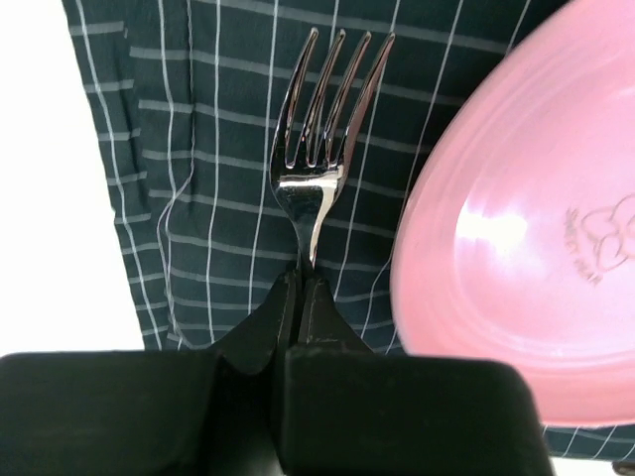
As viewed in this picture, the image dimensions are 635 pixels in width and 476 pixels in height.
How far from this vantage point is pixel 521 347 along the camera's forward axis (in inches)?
7.30

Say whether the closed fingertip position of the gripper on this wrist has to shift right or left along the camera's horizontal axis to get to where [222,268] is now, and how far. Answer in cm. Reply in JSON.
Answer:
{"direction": "left", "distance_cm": 3.4}

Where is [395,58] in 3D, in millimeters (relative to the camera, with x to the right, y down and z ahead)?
(24, -57, 120)

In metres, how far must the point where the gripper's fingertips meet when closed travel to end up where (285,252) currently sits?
0.016

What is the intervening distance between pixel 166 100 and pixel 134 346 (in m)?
0.134

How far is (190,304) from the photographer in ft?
0.576

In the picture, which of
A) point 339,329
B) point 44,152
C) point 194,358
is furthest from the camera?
point 44,152

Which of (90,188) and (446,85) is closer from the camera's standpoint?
(446,85)

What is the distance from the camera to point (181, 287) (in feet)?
0.556

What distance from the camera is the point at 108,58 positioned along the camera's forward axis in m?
0.124

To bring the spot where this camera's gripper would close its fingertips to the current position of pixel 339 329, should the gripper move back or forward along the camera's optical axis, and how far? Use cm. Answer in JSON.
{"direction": "back", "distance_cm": 5.7}

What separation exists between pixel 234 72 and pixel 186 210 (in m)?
0.056

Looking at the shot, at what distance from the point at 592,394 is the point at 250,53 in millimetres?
217

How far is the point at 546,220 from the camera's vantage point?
0.150 metres

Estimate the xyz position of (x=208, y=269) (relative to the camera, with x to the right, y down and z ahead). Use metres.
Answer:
(-0.046, 0.012, 0.164)

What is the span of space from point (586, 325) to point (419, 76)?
0.470 ft

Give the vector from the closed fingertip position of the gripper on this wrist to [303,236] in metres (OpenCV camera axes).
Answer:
(0.001, -0.018, -0.013)

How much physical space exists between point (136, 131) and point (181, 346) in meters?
0.108

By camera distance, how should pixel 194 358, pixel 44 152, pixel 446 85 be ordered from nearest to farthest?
pixel 194 358 < pixel 446 85 < pixel 44 152

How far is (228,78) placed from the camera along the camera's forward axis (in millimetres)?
126

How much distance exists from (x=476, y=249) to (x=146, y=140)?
132mm

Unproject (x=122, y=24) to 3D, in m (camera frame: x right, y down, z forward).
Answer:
(-0.060, -0.067, 0.118)

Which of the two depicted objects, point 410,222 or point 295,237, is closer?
point 410,222

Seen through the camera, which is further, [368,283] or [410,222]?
[368,283]

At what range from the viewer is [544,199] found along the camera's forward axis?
0.145 metres

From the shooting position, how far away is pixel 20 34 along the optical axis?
0.399 ft

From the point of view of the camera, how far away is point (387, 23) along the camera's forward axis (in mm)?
115
